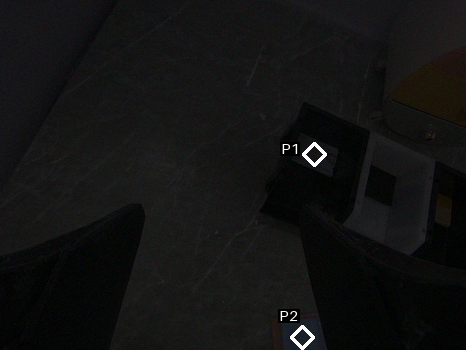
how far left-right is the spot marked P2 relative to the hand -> Just about 10 cm to the right.
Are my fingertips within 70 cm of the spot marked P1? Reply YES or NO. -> YES
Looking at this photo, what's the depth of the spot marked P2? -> Around 42 cm.
